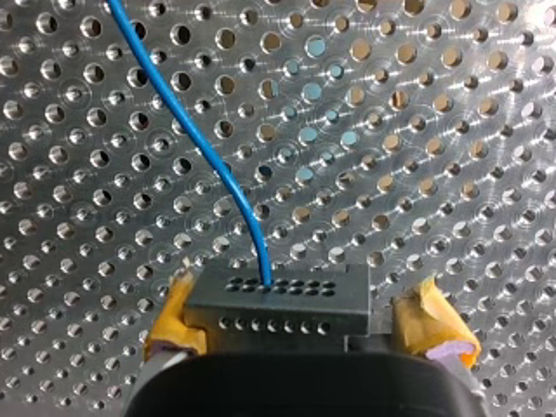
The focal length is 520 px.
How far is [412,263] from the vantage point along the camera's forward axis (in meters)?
0.269

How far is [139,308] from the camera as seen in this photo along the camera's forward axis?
0.290 meters

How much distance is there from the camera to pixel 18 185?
0.886ft

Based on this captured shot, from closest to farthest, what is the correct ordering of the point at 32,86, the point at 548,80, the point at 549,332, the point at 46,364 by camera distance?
the point at 548,80 → the point at 32,86 → the point at 549,332 → the point at 46,364

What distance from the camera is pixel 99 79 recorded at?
0.249 meters

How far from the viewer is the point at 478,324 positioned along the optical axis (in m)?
0.277

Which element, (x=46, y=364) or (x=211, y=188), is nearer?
(x=211, y=188)

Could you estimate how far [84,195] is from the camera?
269 mm

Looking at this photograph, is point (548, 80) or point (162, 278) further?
point (162, 278)

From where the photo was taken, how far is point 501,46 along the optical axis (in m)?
0.229

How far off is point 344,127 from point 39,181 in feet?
0.507

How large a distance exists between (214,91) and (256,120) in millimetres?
23

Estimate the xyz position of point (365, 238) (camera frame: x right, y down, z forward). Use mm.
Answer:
(45, 16, 265)

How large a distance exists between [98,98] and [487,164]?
0.612 feet

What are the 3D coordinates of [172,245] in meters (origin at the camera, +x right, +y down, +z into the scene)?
(-0.055, 0.020, 0.275)

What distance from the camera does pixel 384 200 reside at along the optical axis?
0.844 ft

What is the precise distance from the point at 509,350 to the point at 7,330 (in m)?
0.280
